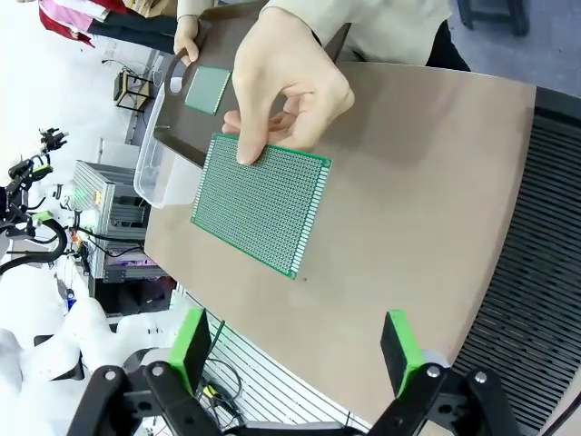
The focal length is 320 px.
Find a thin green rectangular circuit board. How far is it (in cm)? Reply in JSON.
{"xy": [259, 206], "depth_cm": 24.8}
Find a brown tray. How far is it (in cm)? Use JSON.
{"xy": [186, 129], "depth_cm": 55.3}
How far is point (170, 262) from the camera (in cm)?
87.6
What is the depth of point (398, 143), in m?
0.49
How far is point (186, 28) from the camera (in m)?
0.53
